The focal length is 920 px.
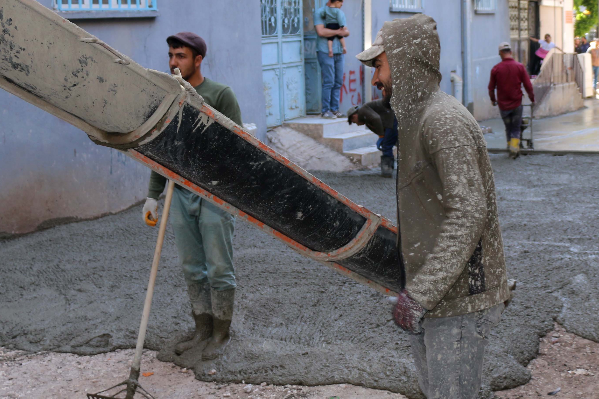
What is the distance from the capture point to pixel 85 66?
2.56 m

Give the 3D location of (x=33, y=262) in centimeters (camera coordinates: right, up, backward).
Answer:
(-214, -50, -753)

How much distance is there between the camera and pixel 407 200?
317cm

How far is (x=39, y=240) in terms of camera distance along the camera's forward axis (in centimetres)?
837

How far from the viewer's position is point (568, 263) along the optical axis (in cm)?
693

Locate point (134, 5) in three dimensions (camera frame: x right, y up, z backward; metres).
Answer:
(-1.74, 2.05, -9.66)

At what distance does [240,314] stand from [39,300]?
1.54m

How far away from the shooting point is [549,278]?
21.5ft

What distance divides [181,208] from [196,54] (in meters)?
0.86

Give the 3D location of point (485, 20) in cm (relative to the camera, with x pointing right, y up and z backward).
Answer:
(415, 401, -2016)

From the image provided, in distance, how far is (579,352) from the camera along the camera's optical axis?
5248 mm

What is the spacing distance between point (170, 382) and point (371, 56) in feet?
8.39

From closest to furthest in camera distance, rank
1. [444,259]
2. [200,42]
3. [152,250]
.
[444,259] → [200,42] → [152,250]

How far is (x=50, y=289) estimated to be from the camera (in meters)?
6.81

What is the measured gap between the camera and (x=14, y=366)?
538 centimetres

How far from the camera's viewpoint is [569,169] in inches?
474

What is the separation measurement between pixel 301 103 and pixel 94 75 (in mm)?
11391

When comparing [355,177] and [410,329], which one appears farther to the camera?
[355,177]

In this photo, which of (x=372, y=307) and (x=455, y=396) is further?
(x=372, y=307)

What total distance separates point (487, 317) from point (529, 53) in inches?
842

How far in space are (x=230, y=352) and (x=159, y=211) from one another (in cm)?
225

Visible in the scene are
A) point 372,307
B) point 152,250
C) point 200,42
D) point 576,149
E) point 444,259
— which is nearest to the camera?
point 444,259

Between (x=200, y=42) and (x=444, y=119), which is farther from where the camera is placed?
(x=200, y=42)
